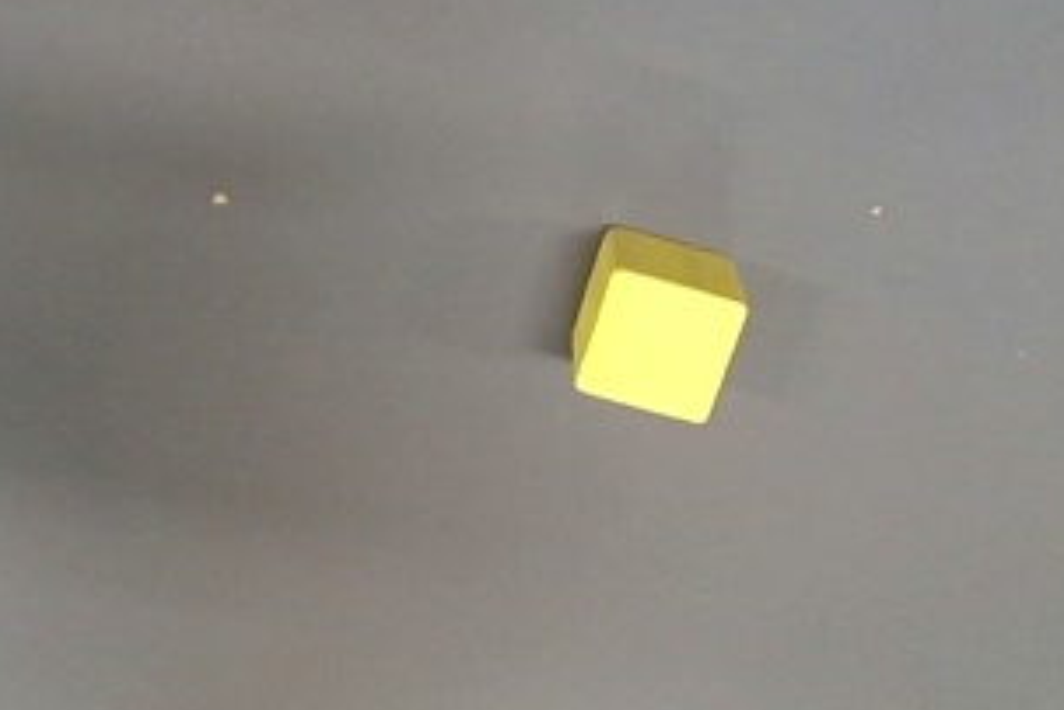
How much jaw opening does the yellow block require? Measure in cm. Digits only.

5.6

